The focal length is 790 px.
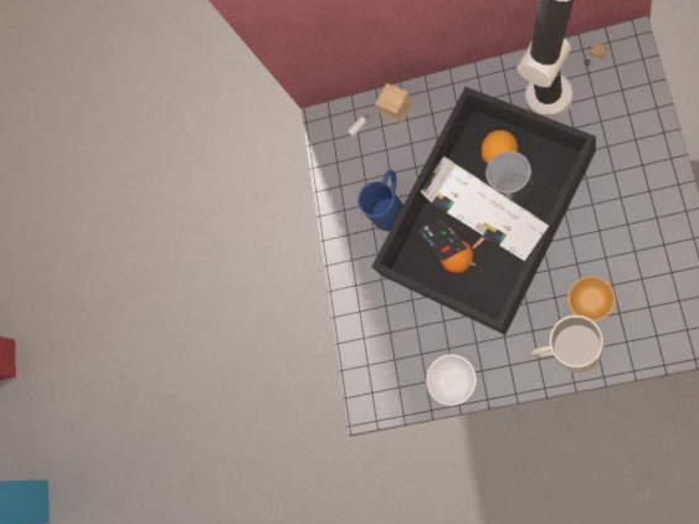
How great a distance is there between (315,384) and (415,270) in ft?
3.235

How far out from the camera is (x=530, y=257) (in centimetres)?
134.9

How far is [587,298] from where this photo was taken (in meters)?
1.372

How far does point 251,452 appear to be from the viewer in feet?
7.831

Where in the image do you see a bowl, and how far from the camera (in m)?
(591, 298), 1.370 m

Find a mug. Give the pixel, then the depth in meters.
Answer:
[574, 344], 1.361 meters

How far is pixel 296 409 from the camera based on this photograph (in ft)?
7.800

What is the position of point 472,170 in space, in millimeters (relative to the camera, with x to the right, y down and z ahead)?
(234, -173, 1494)

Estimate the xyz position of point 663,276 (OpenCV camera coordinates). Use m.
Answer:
(0.547, 0.025, 1.346)

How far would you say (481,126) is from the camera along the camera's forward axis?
1.511 metres

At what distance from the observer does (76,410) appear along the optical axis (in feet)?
8.515

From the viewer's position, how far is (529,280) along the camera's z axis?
4.540 ft

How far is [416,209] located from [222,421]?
1.230 m

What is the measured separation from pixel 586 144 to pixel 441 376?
48.6 cm

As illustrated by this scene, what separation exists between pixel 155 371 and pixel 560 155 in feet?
5.169

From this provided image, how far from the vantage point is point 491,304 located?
1.423 m
